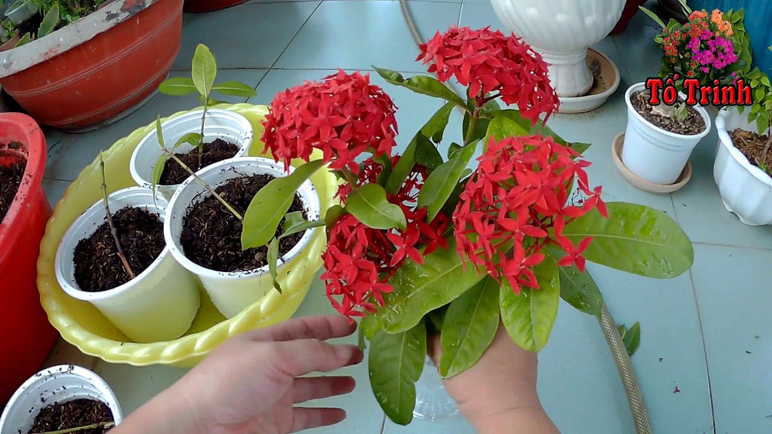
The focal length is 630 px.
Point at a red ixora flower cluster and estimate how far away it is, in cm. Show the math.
Location: (377, 248)
Edges: (334, 307), (425, 170)
Size in pixels = √((425 − 334)² + (307 − 170)²) = 164 px
True size ≈ 11.1 cm
Distance = focal length × true size / size in pixels = 630 × 11.1 / 164 = 42.6 cm
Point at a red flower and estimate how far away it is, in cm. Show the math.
Location: (523, 207)
Edges: (485, 269), (560, 145)
Size in pixels = √((560 − 485)² + (269 − 145)²) = 145 px
True size ≈ 8.3 cm
Distance = focal length × true size / size in pixels = 630 × 8.3 / 145 = 36.1 cm
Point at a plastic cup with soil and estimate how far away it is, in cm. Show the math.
Location: (222, 231)
Edges: (230, 317), (236, 158)
Size in pixels = √((236 − 230)² + (317 − 158)²) = 159 px
True size ≈ 16.5 cm
Distance = focal length × true size / size in pixels = 630 × 16.5 / 159 = 65.4 cm
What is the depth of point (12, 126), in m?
0.726
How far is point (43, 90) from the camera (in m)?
0.871
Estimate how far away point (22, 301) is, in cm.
64.2
